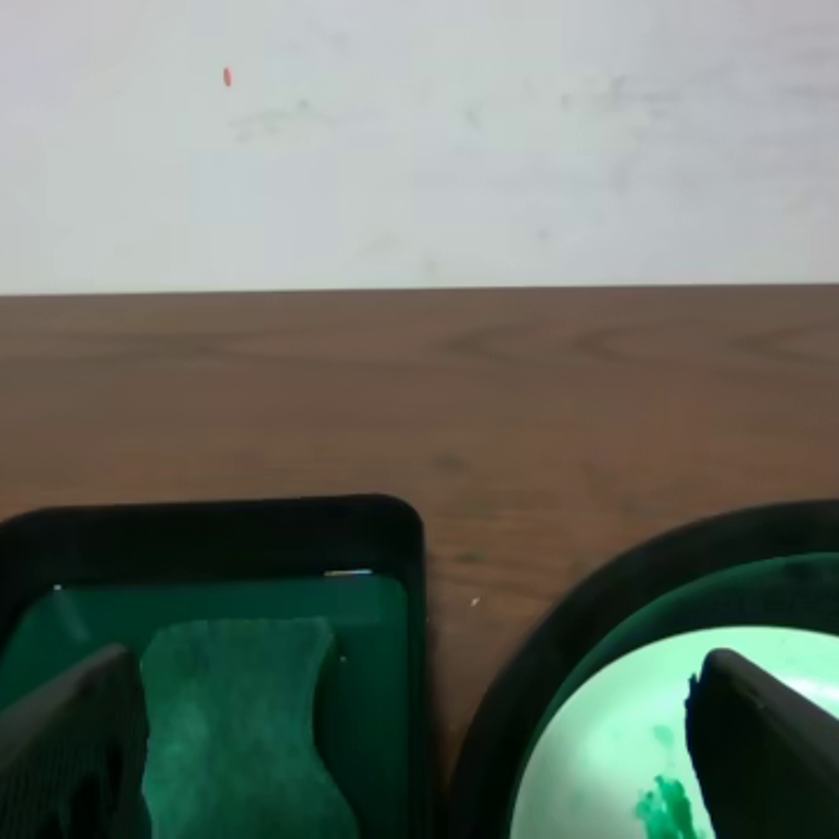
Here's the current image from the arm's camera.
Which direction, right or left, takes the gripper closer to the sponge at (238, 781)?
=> Left.
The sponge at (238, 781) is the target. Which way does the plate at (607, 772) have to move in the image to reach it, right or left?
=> Left.
